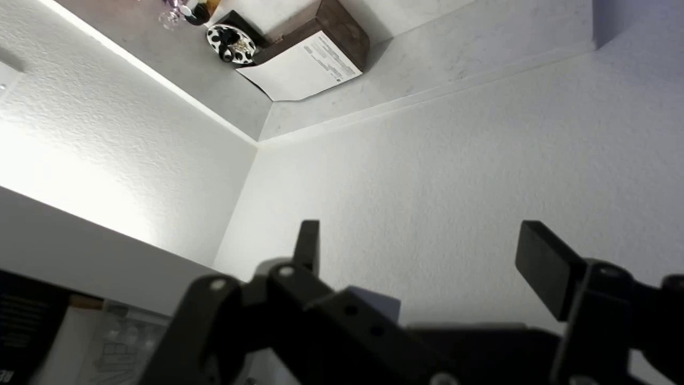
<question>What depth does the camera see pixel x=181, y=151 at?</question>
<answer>74.3 cm</answer>
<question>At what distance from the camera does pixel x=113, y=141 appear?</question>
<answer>65.7 cm</answer>
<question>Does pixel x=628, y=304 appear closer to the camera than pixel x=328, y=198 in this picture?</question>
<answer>yes</answer>
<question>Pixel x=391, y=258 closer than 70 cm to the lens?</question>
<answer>yes</answer>
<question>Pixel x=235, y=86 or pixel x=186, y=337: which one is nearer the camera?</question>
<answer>pixel x=186, y=337</answer>
